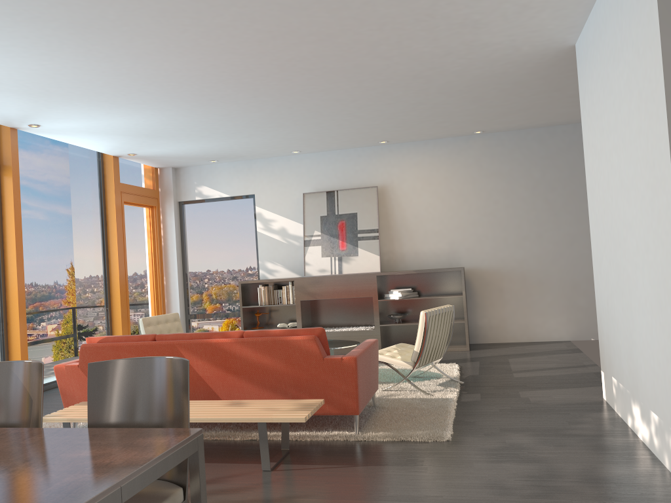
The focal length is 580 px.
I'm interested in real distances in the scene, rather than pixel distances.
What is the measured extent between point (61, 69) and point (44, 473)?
410 centimetres

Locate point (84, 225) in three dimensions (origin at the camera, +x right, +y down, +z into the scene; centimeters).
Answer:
(-353, -29, 817)

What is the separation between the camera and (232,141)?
8155 millimetres

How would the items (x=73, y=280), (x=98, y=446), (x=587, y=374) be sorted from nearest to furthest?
(x=98, y=446), (x=587, y=374), (x=73, y=280)

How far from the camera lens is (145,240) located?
9506mm

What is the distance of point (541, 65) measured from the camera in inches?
226

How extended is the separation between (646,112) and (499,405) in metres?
2.81

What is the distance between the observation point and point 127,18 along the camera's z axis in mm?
4087

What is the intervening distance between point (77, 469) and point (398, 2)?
3559mm

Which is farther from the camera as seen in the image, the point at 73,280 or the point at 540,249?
the point at 540,249

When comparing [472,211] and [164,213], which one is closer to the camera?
[472,211]

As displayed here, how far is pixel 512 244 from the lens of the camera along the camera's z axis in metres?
8.64

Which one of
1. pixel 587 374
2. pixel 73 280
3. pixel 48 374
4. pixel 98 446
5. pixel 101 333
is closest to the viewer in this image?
pixel 98 446

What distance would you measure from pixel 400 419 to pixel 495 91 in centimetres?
384

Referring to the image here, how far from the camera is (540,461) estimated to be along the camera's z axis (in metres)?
3.65

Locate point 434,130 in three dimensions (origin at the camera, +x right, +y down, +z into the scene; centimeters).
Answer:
(142, -166, 833)

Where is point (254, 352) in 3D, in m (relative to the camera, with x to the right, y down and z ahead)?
(-0.62, 0.81, 4.43)

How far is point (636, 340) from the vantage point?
388 centimetres

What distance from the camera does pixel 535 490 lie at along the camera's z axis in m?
3.22

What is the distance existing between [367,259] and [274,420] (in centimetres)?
521

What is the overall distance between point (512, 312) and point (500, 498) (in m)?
5.77

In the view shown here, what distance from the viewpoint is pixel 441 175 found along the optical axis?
29.2 ft

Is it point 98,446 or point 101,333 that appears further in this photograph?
point 101,333
